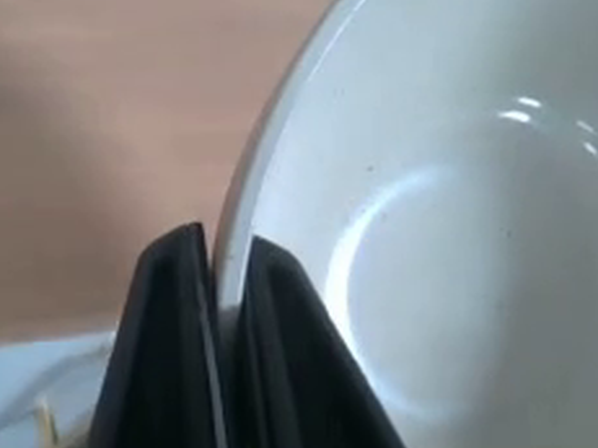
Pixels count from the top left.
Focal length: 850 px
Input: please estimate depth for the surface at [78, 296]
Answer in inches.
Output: 7.8 in
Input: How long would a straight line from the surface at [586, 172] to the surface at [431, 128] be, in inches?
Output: 1.4 in
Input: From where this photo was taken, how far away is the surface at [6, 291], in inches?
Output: 7.3 in
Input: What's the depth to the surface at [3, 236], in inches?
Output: 7.6 in
